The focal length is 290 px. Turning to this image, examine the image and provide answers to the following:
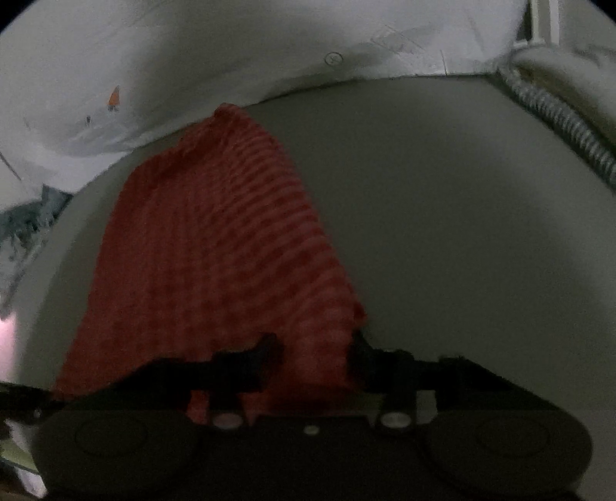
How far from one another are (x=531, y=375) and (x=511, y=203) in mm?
144

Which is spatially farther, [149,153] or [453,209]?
[149,153]

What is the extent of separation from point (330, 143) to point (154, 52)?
39.7 cm

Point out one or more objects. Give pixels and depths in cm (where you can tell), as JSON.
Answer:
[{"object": "white wall", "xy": [193, 58], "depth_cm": 37.4}, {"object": "corrugated hose", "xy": [566, 127]}]

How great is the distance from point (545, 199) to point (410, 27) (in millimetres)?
327

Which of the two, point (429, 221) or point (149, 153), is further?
point (149, 153)

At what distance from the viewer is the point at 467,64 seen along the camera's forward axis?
32.5 cm

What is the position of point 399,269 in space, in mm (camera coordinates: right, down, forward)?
(60, 5, 199)

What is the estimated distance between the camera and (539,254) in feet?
0.55

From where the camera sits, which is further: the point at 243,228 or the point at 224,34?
the point at 224,34

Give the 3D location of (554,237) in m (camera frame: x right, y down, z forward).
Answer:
(0.192, -0.021, 0.169)

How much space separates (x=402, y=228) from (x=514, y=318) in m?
0.11

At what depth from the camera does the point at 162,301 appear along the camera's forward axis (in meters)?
0.19

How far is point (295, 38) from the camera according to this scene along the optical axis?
35.0 cm

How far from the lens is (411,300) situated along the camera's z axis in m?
0.18

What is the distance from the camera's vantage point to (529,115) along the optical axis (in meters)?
0.26

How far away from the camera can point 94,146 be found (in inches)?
20.40

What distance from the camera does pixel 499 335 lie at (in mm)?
151
